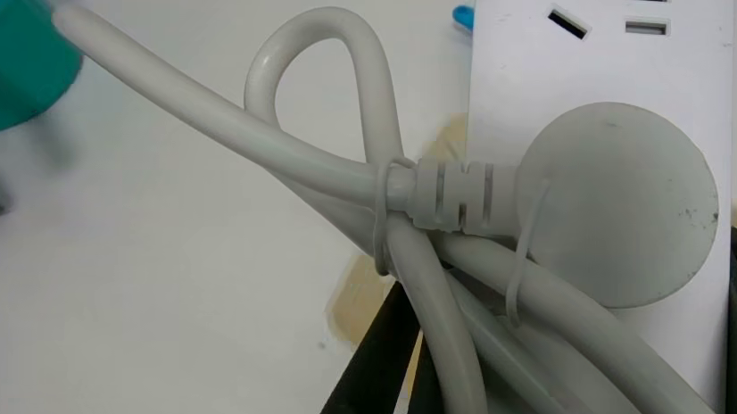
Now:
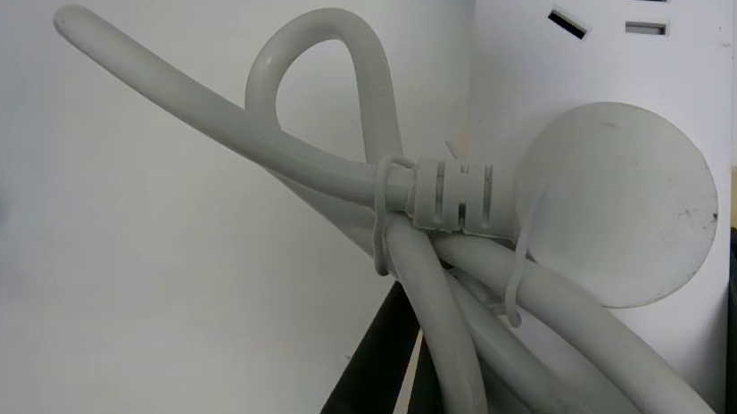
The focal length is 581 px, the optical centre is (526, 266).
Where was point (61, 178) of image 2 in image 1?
[131, 153]
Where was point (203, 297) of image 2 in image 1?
[209, 270]
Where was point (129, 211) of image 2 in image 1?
[174, 189]
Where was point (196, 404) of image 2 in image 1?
[169, 360]
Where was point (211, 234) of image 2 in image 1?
[233, 220]
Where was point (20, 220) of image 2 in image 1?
[87, 179]
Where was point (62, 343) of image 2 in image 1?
[78, 283]
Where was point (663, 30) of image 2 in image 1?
moved
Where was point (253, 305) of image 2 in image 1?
[248, 286]
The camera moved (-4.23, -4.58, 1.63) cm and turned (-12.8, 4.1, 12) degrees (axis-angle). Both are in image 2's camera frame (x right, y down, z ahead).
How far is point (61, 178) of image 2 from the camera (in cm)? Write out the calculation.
Same point in image 1: (131, 153)
Lens distortion: small
With the camera's turn undone = (131, 153) rotated by (12.8, -4.1, -12) degrees = (10, 102)
Disparity in y = 102 - 178 = -76 px
Pixels from centre = 102 - 266 = -164 px
Depth = (focal length * move down - pixels from centre * move ahead) / disparity = (581 * (-4.58) - (-164) * 1.63) / (-76) = (-2660.98 - (-267.32)) / (-76) = -2393.66 / (-76) = 31.5 cm
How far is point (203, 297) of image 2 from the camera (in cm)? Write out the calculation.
Same point in image 1: (209, 270)
Lens distortion: small
With the camera's turn undone = (209, 270) rotated by (12.8, -4.1, -12) degrees = (143, 211)
Disparity in y = 211 - 297 = -86 px
Pixels from centre = 211 - 266 = -55 px
Depth = (focal length * move down - pixels from centre * move ahead) / disparity = (581 * (-4.58) - (-55) * 1.63) / (-86) = (-2660.98 - (-89.65)) / (-86) = -2571.33 / (-86) = 29.9 cm
